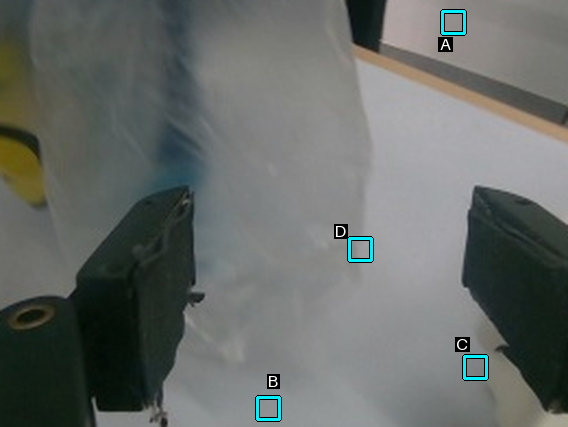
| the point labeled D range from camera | 30.5 cm |
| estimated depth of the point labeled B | 23.0 cm |
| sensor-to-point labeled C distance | 24.6 cm |
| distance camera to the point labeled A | 168.0 cm |
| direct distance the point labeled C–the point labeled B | 10.8 cm |
